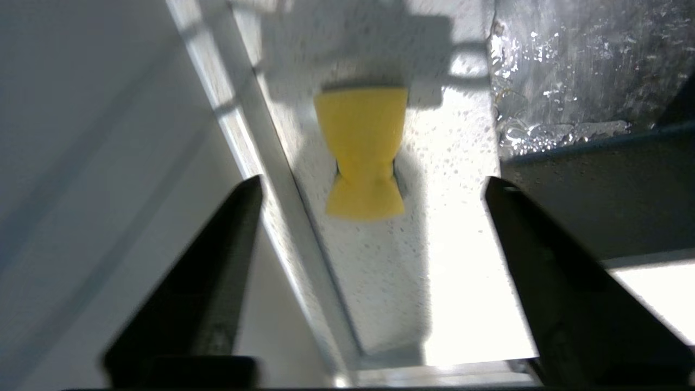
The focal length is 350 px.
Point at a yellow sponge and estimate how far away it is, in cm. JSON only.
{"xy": [360, 113], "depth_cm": 22.0}
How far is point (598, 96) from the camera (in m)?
0.410
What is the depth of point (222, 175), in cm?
21.4
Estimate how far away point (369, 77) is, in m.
0.234
